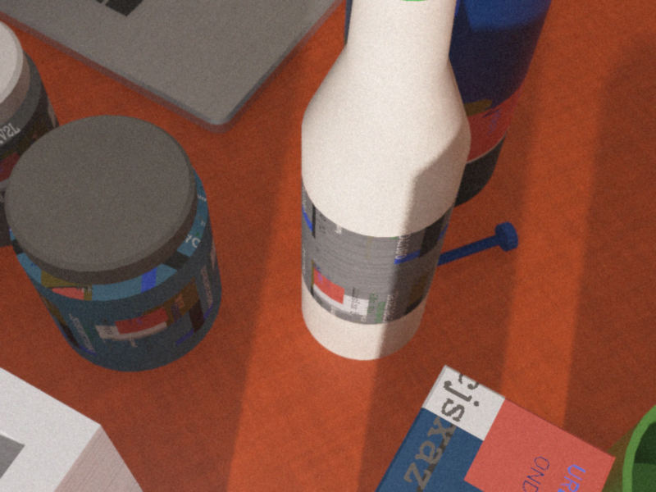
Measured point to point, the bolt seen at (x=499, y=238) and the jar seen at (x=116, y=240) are 8 inches apart.
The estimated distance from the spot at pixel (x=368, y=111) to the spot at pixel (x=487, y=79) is 4 inches.
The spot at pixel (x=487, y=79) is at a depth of 14 inches.
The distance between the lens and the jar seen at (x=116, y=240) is 13 inches.
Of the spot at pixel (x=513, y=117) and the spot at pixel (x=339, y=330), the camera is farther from the spot at pixel (x=513, y=117).
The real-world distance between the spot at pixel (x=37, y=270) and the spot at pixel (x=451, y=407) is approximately 8 inches.
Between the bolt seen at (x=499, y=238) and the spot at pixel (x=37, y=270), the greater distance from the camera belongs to the bolt seen at (x=499, y=238).
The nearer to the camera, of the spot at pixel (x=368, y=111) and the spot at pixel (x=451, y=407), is the spot at pixel (x=451, y=407).
